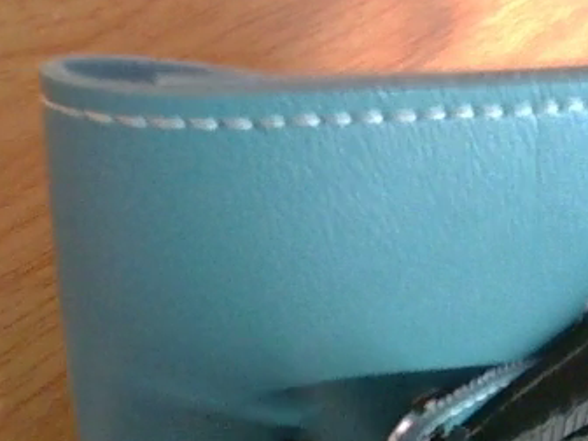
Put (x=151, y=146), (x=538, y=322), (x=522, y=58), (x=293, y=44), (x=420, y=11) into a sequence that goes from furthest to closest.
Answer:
(x=522, y=58)
(x=420, y=11)
(x=293, y=44)
(x=538, y=322)
(x=151, y=146)

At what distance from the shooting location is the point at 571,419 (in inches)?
3.71

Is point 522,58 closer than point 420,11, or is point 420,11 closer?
point 420,11

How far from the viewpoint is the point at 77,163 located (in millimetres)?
67

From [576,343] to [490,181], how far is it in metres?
0.034

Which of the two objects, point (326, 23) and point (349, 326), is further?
point (326, 23)

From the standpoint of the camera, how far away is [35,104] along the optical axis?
3.95 inches

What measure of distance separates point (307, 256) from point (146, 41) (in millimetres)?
57

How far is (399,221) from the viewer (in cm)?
7.3

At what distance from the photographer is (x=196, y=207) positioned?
6.9 cm

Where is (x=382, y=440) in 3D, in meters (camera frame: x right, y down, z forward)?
(0.012, 0.030, 0.094)

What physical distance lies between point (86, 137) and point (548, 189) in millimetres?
49

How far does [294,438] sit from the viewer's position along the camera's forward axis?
0.090 meters

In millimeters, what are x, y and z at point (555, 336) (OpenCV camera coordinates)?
(37, 16, 92)

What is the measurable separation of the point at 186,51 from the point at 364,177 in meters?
0.061

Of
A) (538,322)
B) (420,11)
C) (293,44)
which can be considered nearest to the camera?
(538,322)

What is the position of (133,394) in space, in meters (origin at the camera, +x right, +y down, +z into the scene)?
(-0.019, 0.021, 0.084)

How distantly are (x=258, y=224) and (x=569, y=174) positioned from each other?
3.5 centimetres

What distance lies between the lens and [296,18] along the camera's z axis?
0.459 ft

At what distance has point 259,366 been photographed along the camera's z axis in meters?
0.082

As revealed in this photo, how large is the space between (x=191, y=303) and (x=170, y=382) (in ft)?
0.042

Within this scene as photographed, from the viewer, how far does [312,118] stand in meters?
0.066

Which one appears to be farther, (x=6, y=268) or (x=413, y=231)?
(x=6, y=268)
